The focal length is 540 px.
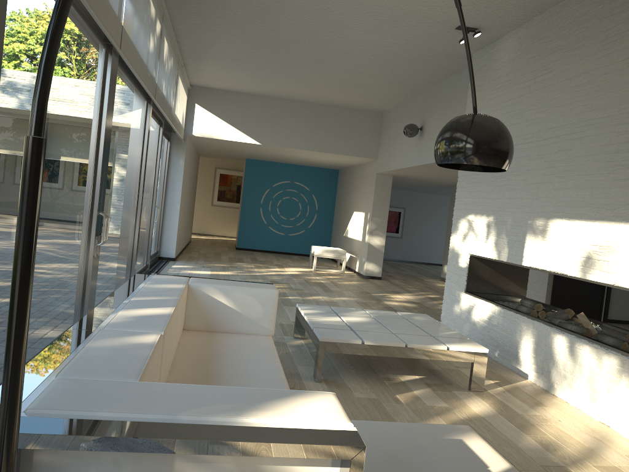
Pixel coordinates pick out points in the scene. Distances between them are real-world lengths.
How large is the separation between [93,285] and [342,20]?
3.46 meters

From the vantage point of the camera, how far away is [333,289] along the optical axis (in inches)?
323

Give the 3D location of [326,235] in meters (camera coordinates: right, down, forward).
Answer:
(0.29, 0.17, 13.41)

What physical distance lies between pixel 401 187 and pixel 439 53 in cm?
746

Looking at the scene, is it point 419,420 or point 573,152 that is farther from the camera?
point 573,152

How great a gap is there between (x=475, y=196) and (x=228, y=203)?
12.0 metres

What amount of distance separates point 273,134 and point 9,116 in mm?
7581

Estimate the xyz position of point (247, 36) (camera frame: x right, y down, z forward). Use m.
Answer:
(-0.77, -2.21, 6.27)

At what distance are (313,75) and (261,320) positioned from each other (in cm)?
525

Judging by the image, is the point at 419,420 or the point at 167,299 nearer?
the point at 167,299

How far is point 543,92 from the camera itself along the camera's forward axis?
454 cm

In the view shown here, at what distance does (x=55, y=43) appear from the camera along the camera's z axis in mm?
711

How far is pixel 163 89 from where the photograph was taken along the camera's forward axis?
242 inches

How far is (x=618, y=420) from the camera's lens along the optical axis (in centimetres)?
335

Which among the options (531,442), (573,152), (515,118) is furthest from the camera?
(515,118)

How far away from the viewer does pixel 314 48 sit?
6.44m

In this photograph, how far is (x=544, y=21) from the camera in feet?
15.2

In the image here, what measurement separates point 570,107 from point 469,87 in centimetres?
198

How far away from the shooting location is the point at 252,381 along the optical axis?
2.40 meters

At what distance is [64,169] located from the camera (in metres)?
2.99

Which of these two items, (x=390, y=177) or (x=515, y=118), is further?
(x=390, y=177)

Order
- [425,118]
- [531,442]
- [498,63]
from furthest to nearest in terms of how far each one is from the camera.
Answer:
1. [425,118]
2. [498,63]
3. [531,442]

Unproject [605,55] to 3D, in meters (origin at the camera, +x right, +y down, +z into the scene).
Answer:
(2.05, -1.22, 3.82)
